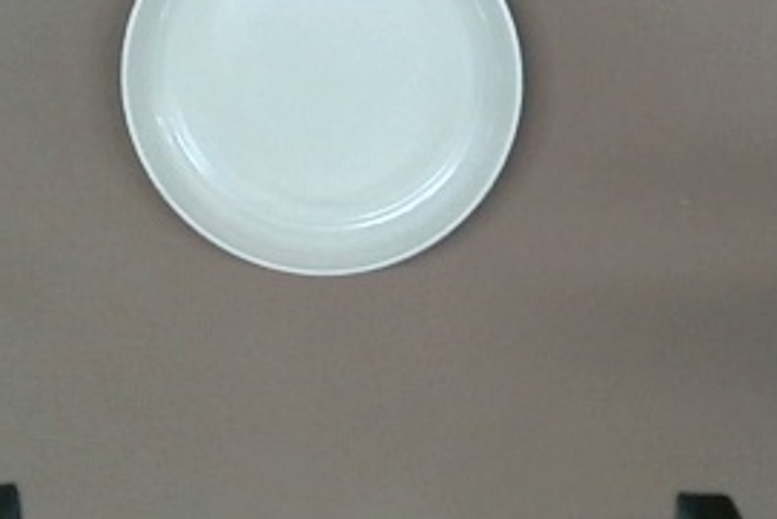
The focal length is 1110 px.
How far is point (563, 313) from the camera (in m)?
0.60
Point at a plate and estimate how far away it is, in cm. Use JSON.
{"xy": [319, 67], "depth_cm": 57.0}
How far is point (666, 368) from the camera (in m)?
0.60
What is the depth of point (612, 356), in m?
0.60
